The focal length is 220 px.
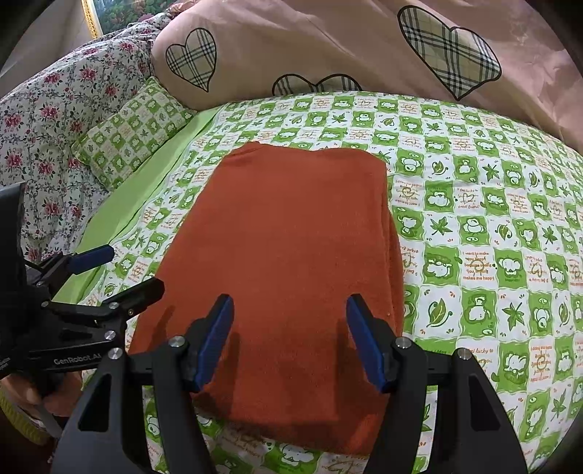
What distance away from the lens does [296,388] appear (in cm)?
11.7

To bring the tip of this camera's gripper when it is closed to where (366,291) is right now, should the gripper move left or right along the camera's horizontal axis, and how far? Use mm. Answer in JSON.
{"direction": "right", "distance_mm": 50}

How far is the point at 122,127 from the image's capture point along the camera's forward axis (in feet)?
1.331

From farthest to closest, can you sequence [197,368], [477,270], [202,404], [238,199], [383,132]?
[383,132] > [238,199] > [477,270] > [202,404] > [197,368]

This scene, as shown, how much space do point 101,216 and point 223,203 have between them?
0.389 metres

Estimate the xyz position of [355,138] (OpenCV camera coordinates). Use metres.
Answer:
(0.090, -0.141, 0.276)

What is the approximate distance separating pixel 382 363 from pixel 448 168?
0.840ft

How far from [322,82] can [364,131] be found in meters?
0.168

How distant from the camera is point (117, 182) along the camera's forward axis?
1.446 feet

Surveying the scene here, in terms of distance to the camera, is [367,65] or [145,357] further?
[367,65]

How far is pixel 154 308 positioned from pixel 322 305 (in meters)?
0.149

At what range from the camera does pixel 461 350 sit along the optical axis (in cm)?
6.4

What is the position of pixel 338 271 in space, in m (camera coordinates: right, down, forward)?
(0.035, 0.021, 0.156)

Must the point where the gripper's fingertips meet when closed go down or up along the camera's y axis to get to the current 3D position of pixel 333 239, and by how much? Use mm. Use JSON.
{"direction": "up", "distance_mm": 38}

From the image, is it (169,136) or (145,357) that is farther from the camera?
(169,136)

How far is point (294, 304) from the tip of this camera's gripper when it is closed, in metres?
0.021

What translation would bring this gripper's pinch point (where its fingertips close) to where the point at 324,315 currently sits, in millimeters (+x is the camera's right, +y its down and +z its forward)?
(22, 12, 11)

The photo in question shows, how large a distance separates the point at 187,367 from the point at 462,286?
7.87 inches

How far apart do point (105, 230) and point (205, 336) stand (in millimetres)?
421

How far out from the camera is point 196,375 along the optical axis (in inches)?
2.46

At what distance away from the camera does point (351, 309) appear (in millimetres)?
109

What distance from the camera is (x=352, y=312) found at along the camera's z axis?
10.6cm

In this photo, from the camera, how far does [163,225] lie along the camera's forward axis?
11.69 inches

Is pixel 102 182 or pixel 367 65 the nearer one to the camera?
pixel 367 65

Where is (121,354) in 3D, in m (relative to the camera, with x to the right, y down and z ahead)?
(-0.065, 0.044, 0.060)

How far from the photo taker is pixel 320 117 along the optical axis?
325 mm

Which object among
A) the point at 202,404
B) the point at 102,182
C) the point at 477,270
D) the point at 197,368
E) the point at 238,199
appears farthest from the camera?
the point at 102,182
